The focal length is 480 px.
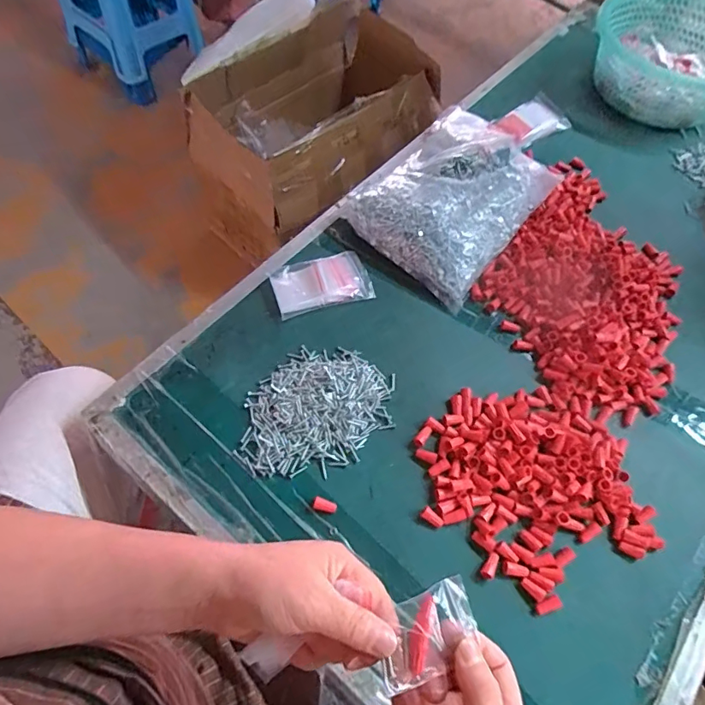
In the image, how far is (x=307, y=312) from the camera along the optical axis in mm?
581

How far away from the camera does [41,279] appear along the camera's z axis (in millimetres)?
1486

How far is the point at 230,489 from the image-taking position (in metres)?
0.481

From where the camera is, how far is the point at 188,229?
1556 millimetres

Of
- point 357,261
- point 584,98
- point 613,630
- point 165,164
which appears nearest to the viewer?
point 613,630

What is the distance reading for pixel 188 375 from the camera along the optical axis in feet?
1.748

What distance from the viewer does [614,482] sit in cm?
49.0

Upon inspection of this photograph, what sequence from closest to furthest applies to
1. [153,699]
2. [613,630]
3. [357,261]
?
[153,699] < [613,630] < [357,261]

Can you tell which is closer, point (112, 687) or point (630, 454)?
point (112, 687)

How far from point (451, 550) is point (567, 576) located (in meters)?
0.113

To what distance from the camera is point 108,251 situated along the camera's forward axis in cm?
158.0

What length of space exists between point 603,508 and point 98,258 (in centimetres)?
159.0

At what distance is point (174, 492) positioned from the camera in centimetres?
47.5

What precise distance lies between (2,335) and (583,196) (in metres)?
1.467

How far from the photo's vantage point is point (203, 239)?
1549mm

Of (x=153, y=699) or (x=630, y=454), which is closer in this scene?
(x=153, y=699)

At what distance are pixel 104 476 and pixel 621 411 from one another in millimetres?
580

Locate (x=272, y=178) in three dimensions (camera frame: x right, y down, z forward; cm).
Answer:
(-18.7, -40.8, 113.2)

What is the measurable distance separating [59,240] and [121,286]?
0.274 meters

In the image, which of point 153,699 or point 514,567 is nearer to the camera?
point 153,699

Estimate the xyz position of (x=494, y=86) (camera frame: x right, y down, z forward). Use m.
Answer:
(0.251, -0.468, 0.852)

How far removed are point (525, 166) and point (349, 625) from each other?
0.596m

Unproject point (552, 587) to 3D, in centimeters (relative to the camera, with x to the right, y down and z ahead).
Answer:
(18.2, 21.4, 44.2)
